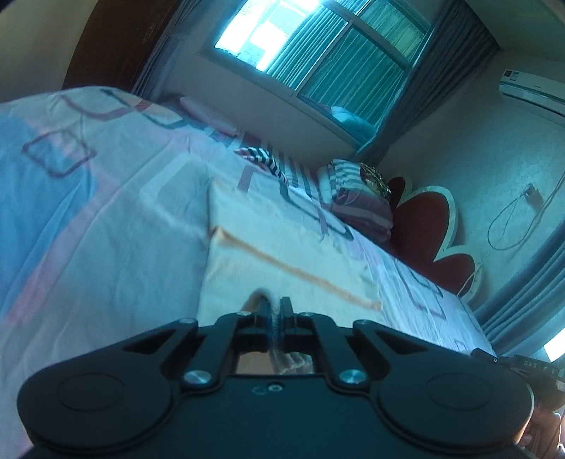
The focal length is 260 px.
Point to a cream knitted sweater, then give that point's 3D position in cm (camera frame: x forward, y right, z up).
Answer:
[282, 254], at (43.7, 1.1, -2.5)

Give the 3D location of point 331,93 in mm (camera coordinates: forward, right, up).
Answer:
(2001, 478, 1263)

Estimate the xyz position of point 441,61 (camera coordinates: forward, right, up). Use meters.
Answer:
(1.528, 1.420, 1.530)

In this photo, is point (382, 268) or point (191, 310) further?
point (382, 268)

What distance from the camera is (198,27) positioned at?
1458 mm

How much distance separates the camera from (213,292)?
283mm

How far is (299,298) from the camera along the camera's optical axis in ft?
1.236

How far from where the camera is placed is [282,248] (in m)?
0.451

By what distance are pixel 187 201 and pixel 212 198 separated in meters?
0.045

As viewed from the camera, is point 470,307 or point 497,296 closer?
point 497,296

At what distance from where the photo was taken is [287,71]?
1880 millimetres

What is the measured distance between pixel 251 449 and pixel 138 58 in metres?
2.339

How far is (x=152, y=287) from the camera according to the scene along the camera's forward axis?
24.4 centimetres

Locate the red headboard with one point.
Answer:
[427,232]

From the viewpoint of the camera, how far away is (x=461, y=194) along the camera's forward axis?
1.521 meters

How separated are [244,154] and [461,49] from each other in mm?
2230

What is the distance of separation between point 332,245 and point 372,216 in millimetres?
1168

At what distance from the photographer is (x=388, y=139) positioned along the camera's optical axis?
199.2 cm

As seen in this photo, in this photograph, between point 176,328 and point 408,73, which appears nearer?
point 176,328
